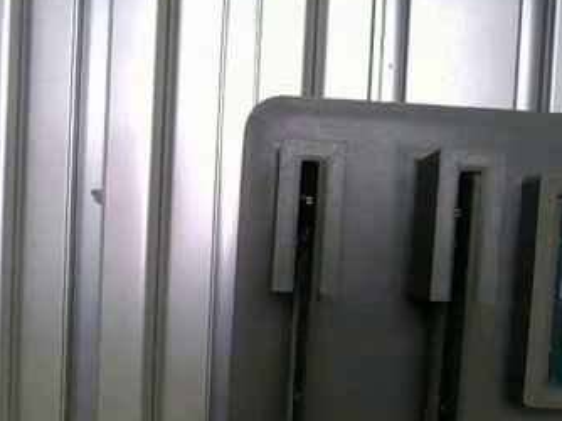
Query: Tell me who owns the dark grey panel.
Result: The photo can't show that.
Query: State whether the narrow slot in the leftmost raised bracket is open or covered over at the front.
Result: Open at the front
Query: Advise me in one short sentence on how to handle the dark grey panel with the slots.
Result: Hold it by its outer edges and avoid pulling on the raised parts around the slots.
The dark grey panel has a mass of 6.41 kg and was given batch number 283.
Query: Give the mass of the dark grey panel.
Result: 6.41 kg
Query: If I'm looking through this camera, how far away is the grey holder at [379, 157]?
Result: 17.6 cm
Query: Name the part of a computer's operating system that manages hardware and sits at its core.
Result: The kernel
